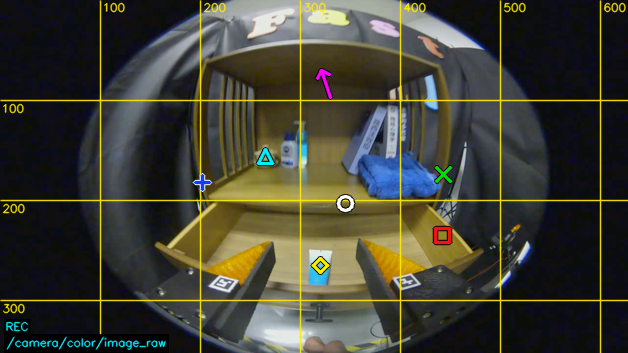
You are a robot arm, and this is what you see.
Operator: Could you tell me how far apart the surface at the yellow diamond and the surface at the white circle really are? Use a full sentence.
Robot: The surface at the white circle lies at a distance from the surface at the yellow diamond of about 150 mm.
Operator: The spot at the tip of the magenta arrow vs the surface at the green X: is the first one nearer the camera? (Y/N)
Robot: N.
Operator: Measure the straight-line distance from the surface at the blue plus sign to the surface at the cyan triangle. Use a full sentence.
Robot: Going straight from the surface at the blue plus sign to the surface at the cyan triangle covers 265 mm.
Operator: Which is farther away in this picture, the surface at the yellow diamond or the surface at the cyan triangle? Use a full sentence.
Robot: Depth comparison of the surface at the yellow diamond and the surface at the cyan triangle: the farther is the surface at the cyan triangle.
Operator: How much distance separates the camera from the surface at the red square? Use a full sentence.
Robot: Along the camera's viewing axis, the surface at the red square is 243 mm out.
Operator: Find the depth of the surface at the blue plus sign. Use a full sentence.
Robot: The surface at the blue plus sign appears at a camera distance of 286 mm.
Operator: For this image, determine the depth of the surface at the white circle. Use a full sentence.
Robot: The distance from the camera to the surface at the white circle is 305 mm.
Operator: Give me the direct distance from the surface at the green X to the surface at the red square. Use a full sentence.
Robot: The distance separating the surface at the green X and the surface at the red square is roughly 153 mm.
